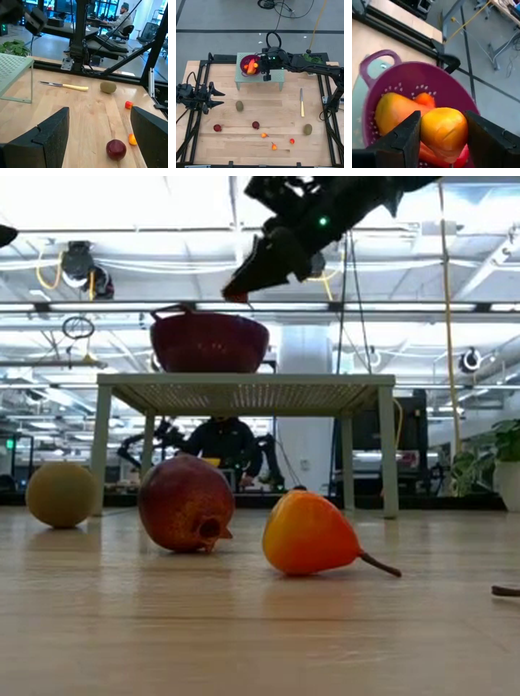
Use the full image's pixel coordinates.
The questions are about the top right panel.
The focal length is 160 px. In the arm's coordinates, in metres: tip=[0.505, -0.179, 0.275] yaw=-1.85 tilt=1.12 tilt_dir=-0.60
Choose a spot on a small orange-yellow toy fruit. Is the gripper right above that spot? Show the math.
Small orange-yellow toy fruit: at (444, 129)
Where the gripper would land: (441, 116)
Gap right in the picture ≈ -0.008 m
Gap up in the picture ≈ -0.016 m
Picture right, in the arm's axes = (cos(yaw), sin(yaw)) = (cos(-1.85), sin(-1.85)) = (-0.276, -0.961)
Picture up, in the arm's axes = (-sin(yaw), cos(yaw)) = (0.961, -0.276)
Move = gap right · picture right + gap up · picture up = -0.008 · (-0.276, -0.961) + (-0.016) · (0.961, -0.276) = (-0.013, 0.012) m
Target = tip + move = (0.505, -0.179) + (-0.013, 0.012) = (0.492, -0.167) m
Distance to move = √((-0.013)² + 0.012²) = 0.018 m
Lined up (within 0.02 m)? 0.018 < 0.02, so yes
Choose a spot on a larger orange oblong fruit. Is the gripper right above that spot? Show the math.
Larger orange oblong fruit: at (391, 113)
Where the gripper would land: (441, 116)
Gap right in the picture ≈ -0.014 m
Gap up in the picture ≈ 0.028 m
Picture right, in the arm's axes = (cos(yaw), sin(yaw)) = (cos(-1.85), sin(-1.85)) = (-0.276, -0.961)
Picture up, in the arm's axes = (-sin(yaw), cos(yaw)) = (0.961, -0.276)
Move = gap right · picture right + gap up · picture up = -0.014 · (-0.276, -0.961) + 0.028 · (0.961, -0.276) = (0.031, 0.006) m
Target = tip + move = (0.505, -0.179) + (0.031, 0.006) = (0.536, -0.173) m
Distance to move = √(0.031² + 0.006²) = 0.032 m
Lined up (within 0.02 m)? 0.032 ≥ 0.02, so no
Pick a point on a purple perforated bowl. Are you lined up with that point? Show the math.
Purple perforated bowl: at (462, 106)
Where the gripper would land: (441, 116)
Gap right in the picture ≈ 0.084 m
Gap up in the picture ≈ 0.066 m
Picture right, in the arm's axes = (cos(yaw), sin(yaw)) = (cos(-1.85), sin(-1.85)) = (-0.276, -0.961)
Picture up, in the arm's axes = (-sin(yaw), cos(yaw)) = (0.961, -0.276)
Move = gap right · picture right + gap up · picture up = 0.084 · (-0.276, -0.961) + 0.066 · (0.961, -0.276) = (0.040, -0.099) m
Target = tip + move = (0.505, -0.179) + (0.040, -0.099) = (0.545, -0.278) m
Distance to move = √(0.040² + (-0.099)²) = 0.107 m
Lined up (within 0.02 m)? 0.107 ≥ 0.02, so no
